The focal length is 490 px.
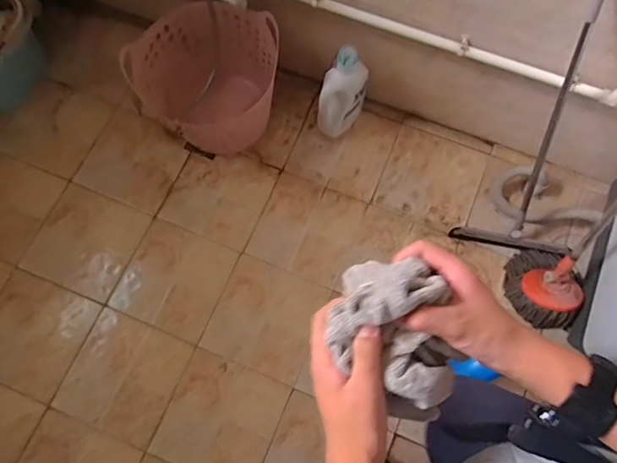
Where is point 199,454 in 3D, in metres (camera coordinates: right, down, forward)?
(-0.288, 0.593, 1.302)

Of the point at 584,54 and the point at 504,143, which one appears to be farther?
the point at 504,143

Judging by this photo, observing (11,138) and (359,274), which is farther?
(11,138)

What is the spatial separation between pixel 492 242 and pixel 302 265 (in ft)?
1.89

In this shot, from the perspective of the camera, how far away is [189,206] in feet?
4.95

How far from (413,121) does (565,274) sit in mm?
645

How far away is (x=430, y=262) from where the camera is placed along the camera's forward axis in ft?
1.41

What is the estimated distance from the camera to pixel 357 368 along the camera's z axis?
0.39m

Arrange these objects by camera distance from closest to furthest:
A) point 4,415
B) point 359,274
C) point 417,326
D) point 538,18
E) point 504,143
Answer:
point 417,326, point 359,274, point 538,18, point 4,415, point 504,143

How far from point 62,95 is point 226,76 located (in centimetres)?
55.9

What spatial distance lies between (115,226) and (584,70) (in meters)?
1.33

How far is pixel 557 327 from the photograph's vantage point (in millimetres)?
1402

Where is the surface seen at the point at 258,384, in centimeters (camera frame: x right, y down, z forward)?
(-14.0, 42.7, 136.7)

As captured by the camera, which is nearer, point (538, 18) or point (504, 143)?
point (538, 18)

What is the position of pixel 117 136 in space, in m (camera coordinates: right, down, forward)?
(-0.615, -0.306, 1.578)

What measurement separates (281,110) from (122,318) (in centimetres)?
81.0

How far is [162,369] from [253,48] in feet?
3.18

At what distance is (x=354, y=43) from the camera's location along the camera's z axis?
141.8 cm

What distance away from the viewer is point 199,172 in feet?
5.12

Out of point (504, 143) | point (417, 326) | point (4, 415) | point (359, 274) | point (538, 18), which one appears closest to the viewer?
point (417, 326)

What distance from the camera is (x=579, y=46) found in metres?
1.06

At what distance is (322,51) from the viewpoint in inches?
58.95

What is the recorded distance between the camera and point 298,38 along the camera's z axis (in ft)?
4.83
